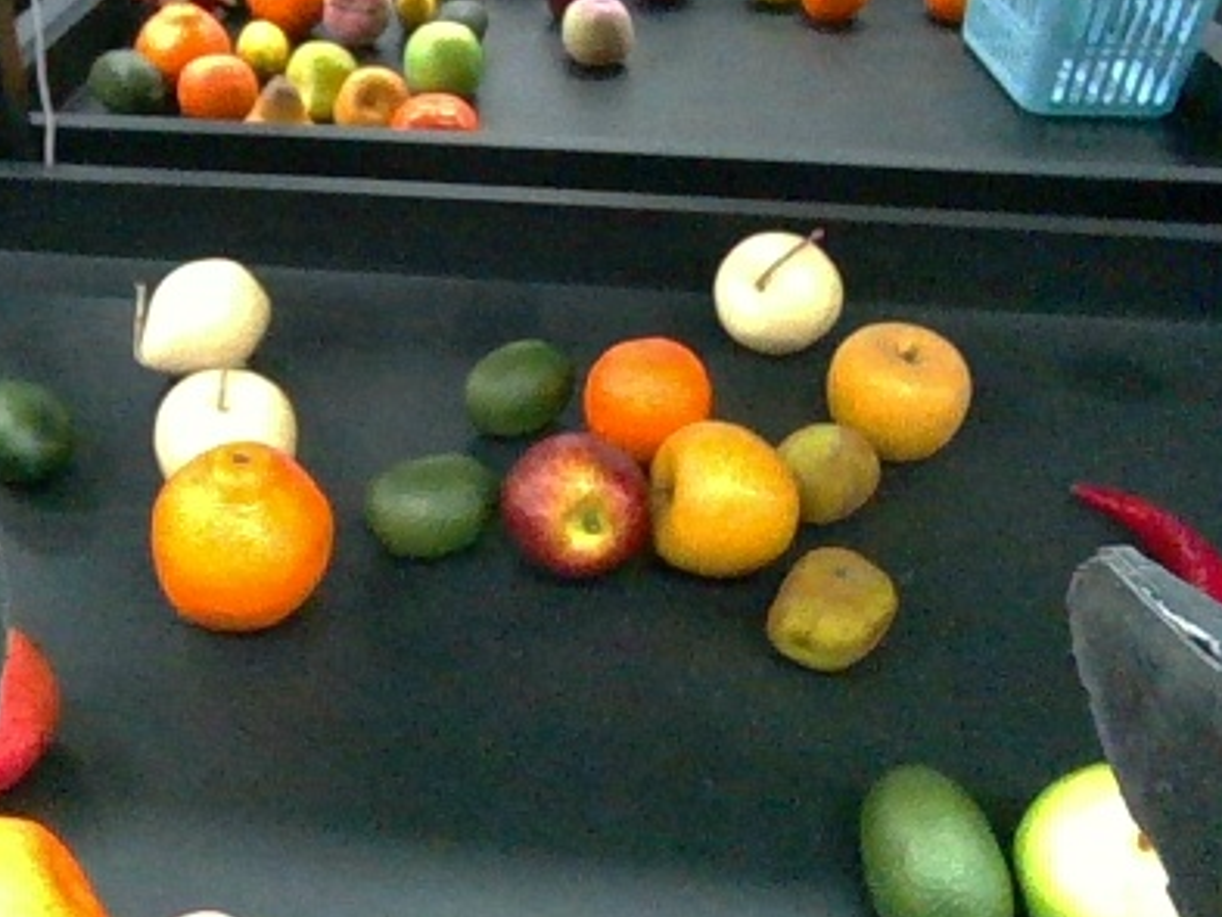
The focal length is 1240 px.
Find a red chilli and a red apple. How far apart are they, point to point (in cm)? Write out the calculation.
Red chilli: at (1158, 529), depth ≈ 70.0 cm
Red apple: at (576, 492), depth ≈ 66.8 cm
Offset across the image ≈ 33.7 cm
Depth offset = 70.0 - 66.8 = 3.2 cm
Total distance = sqrt(offset across the image^2 + depth offset^2) = sqrt(33.7^2 + 3.2^2) = 33.9 cm
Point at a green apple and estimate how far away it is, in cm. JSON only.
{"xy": [1074, 875], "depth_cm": 49.1}
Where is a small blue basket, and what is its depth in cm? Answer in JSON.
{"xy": [1089, 32], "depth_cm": 135.5}
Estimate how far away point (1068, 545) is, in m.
0.715
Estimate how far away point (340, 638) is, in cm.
65.8
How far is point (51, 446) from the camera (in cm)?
75.3
